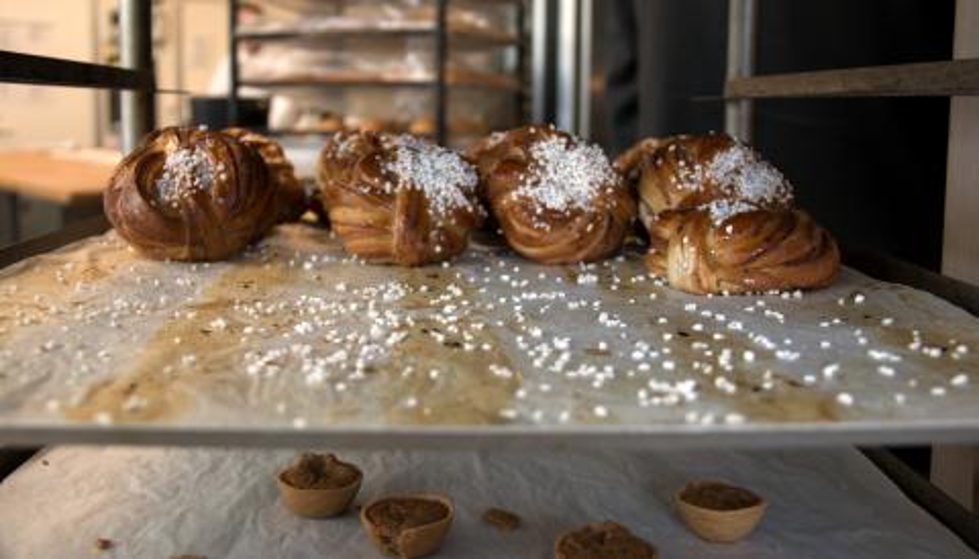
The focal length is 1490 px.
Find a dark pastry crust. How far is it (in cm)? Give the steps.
Position in the image: (190, 205)
Edge pixels: (102, 198), (274, 196)
Size in the image = √((274 − 102)² + (198 − 196)²) = 172 px
Physical size ≈ 10.0 cm
Depth = focal length × physical size / size in the image = 1490 × 10.0 / 172 = 86.6 cm
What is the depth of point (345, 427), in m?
0.595
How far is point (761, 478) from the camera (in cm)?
85.4
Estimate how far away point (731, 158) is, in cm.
91.0
